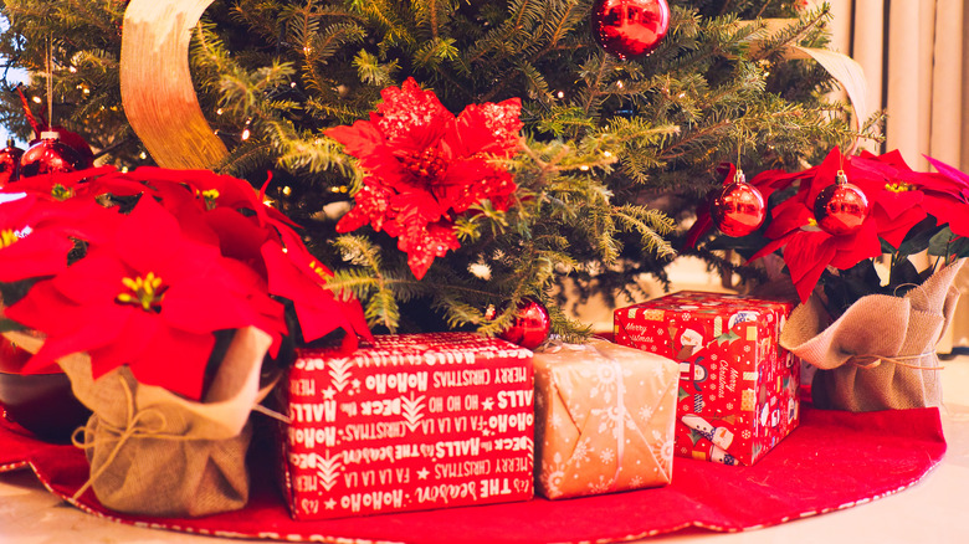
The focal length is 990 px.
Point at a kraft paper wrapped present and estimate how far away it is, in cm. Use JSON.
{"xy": [603, 419], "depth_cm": 93.5}
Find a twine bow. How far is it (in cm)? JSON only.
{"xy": [123, 434], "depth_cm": 84.3}
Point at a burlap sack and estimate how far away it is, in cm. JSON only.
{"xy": [170, 436], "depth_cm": 83.9}
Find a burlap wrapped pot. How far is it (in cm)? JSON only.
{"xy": [876, 347], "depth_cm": 115.0}
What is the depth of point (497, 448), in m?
0.909
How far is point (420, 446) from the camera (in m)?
0.887
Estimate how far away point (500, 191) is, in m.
0.923
